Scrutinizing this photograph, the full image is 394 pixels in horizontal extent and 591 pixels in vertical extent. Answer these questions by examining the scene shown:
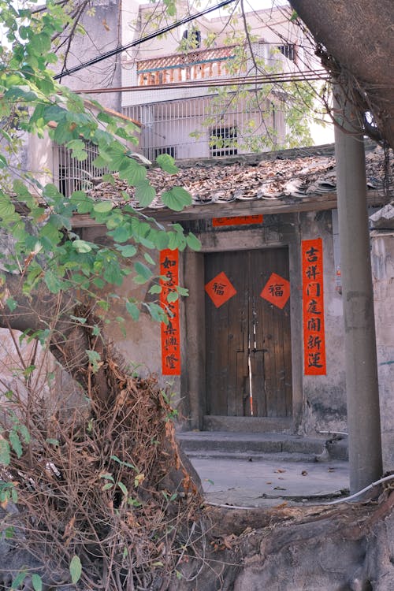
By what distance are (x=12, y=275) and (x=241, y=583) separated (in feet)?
7.64

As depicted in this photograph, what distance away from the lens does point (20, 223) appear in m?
3.61

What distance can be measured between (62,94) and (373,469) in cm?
351

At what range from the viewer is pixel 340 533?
4.21 meters

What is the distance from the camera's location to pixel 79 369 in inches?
165

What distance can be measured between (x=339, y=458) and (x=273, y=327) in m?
2.07

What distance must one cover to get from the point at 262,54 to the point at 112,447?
1374 centimetres

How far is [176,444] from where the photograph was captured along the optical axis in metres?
4.55

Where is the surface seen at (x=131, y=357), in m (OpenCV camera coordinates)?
(-0.94, 0.90, 10.05)

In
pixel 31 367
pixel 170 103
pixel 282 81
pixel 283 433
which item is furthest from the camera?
pixel 170 103

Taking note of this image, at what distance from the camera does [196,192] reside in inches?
349

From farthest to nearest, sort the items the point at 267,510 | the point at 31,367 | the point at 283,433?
the point at 283,433, the point at 267,510, the point at 31,367

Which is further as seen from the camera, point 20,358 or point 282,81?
point 282,81

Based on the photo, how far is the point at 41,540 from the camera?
13.4 ft

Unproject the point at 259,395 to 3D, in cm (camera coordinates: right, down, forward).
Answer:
(89, 142, 978)

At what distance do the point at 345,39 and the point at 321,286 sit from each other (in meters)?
5.68

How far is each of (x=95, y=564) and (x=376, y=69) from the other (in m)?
3.25

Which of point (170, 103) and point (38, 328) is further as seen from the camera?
point (170, 103)

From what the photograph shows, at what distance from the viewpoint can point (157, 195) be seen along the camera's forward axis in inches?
359

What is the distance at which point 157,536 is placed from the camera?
4.25 metres

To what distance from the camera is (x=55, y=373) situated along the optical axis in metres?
4.11

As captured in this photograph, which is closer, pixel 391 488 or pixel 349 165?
pixel 391 488

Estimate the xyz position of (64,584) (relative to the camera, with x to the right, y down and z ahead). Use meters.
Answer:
(-0.78, 1.70, 4.07)
